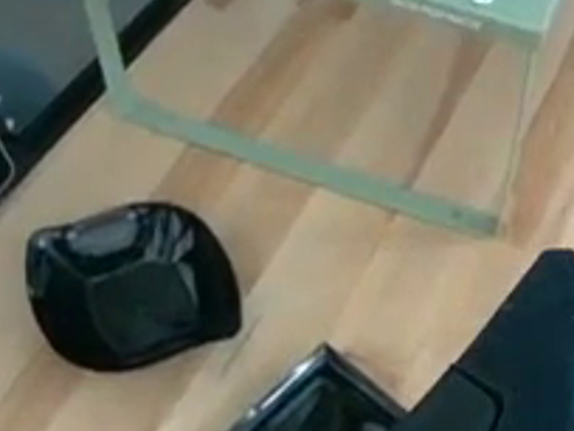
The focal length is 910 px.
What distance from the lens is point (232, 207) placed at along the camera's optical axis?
1.659 ft

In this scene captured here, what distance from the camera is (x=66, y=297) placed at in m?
0.453

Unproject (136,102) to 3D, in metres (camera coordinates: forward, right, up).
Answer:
(0.549, -0.081, 0.065)

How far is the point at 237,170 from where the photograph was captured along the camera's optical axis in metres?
0.520

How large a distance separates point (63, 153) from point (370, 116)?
166 mm

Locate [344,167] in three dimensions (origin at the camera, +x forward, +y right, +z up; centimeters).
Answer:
(51.3, 3.3, 2.7)

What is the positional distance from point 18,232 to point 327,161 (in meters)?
0.159

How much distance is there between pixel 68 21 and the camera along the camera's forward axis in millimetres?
1842

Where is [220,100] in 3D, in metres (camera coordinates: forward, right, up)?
(0.552, -0.036, 0.068)

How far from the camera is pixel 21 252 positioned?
0.499 meters

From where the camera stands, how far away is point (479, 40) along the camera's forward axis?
56.9 cm

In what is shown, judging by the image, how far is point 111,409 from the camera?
1.458 ft

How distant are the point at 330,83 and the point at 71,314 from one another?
0.200m

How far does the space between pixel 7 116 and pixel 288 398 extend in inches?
8.35

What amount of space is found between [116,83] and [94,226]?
0.098 metres

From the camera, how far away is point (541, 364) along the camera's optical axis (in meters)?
0.073

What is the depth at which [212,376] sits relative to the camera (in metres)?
0.449
